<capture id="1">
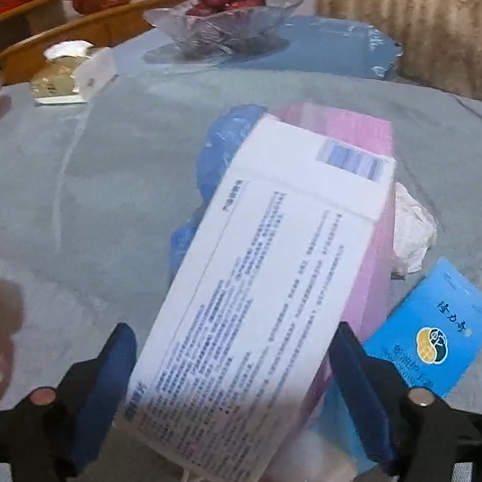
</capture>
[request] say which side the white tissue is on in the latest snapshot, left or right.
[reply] Right
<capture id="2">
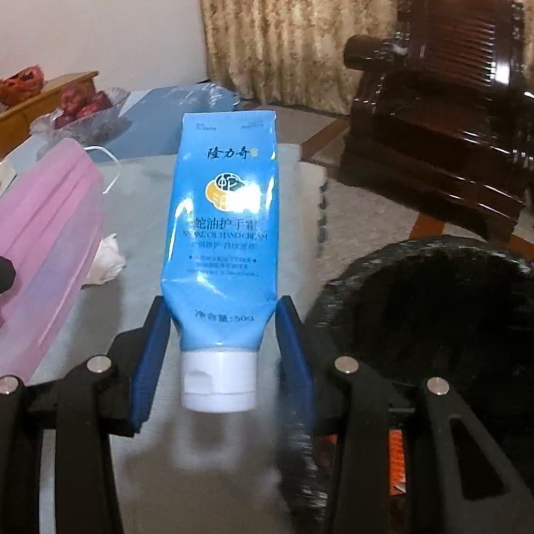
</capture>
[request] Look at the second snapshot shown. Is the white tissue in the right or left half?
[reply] Left
